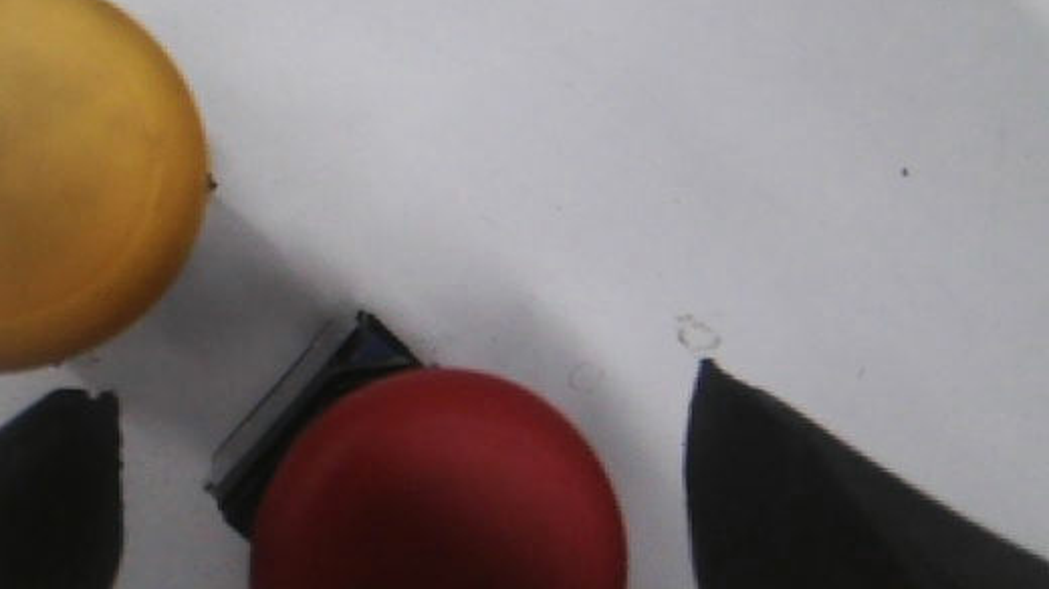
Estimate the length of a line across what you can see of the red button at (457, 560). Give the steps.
Actual size ≈ 3.8 cm
Opposite edges: (253, 560), (626, 560)
Size in pixels = 626 − 253 = 373 px
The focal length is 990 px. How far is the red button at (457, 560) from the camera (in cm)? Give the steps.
Distance from the camera = focal length × actual size ÷ size in pixels = 990 × 3.8 ÷ 373 = 10.1 cm
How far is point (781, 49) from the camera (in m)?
0.19
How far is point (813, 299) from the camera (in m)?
0.19
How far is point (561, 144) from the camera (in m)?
0.18
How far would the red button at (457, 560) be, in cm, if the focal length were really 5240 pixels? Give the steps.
Distance from the camera = focal length × actual size ÷ size in pixels = 5240 × 3.8 ÷ 373 = 53.4 cm
